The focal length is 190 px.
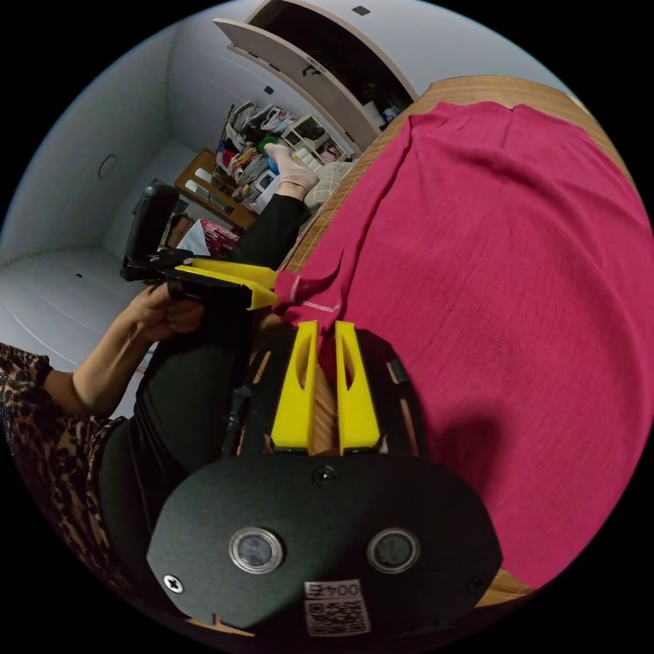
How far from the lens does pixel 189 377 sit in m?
0.237

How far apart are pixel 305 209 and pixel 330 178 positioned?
0.485 feet

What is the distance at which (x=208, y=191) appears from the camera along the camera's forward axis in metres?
3.033

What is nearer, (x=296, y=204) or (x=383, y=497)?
(x=383, y=497)

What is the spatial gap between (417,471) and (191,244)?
145.1 cm

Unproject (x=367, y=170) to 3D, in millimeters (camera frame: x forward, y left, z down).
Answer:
(278, -76, -302)

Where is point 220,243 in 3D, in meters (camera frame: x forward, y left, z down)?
(1.253, 0.829, -0.683)

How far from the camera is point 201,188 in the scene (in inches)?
114.12

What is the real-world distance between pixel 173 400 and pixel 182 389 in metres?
0.025

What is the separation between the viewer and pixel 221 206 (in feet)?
11.123

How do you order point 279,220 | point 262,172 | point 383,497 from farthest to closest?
point 262,172 > point 279,220 > point 383,497

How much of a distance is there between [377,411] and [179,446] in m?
0.298

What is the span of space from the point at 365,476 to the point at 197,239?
4.874 feet

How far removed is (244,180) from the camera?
184.5 cm

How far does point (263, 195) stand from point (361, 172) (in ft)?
7.488

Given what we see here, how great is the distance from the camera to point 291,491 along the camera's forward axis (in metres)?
0.041

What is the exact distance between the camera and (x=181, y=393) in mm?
225

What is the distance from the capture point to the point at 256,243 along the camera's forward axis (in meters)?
0.450

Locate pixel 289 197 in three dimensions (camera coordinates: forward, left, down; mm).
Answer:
(508, 117, -420)

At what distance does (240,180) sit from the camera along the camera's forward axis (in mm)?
1866

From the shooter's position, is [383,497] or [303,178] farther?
[303,178]

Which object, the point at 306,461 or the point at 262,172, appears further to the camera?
the point at 262,172

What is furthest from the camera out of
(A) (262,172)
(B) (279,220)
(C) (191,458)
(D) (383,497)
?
(A) (262,172)
